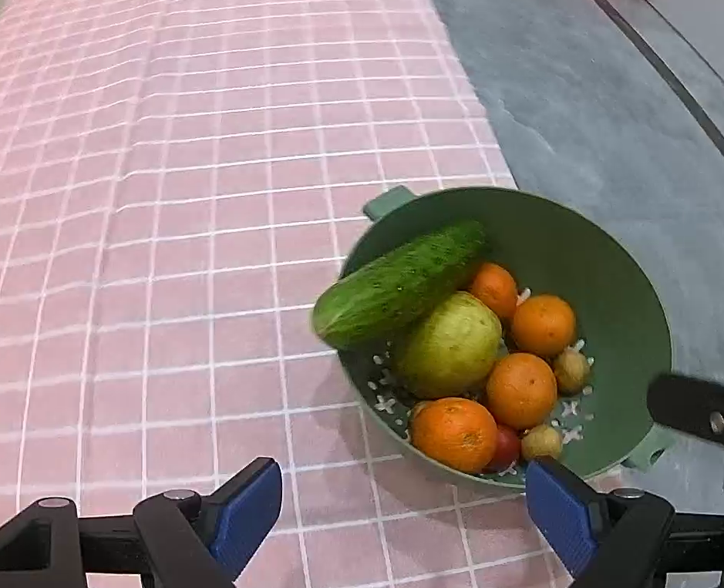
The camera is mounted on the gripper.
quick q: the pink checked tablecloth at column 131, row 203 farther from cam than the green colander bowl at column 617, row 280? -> Yes
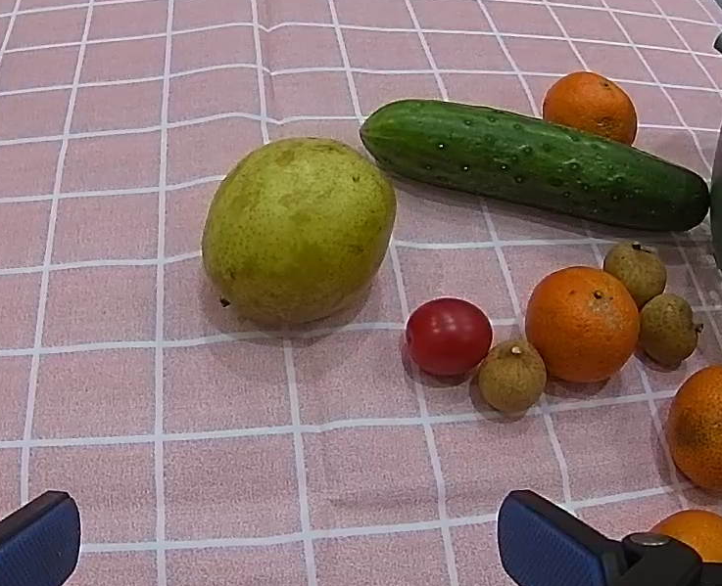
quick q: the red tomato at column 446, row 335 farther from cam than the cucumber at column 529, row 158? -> No
